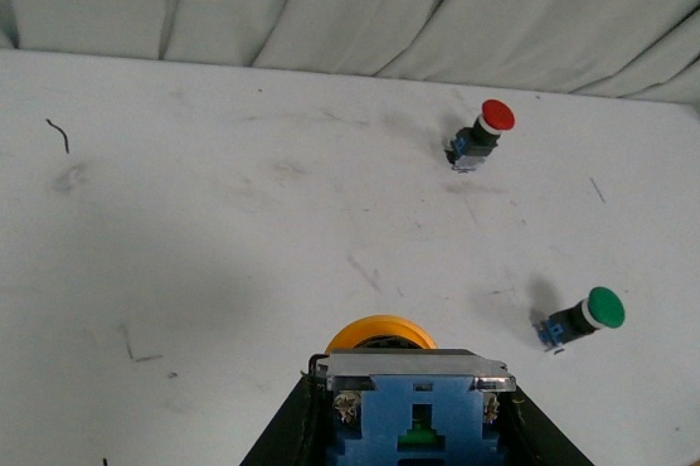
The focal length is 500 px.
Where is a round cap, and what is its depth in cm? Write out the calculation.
Location: (604, 305)
Endpoints: (590, 291), (621, 323)
Span in pixels = √((621 − 590)² + (323 − 291)²) = 45 px
True span ≈ 3.7 cm
Distance from the camera = focal length × true span / span in pixels = 500 × 3.7 / 45 = 41.1 cm
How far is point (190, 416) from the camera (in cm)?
32.4
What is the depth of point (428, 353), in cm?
10.0
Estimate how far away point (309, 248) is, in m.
0.423
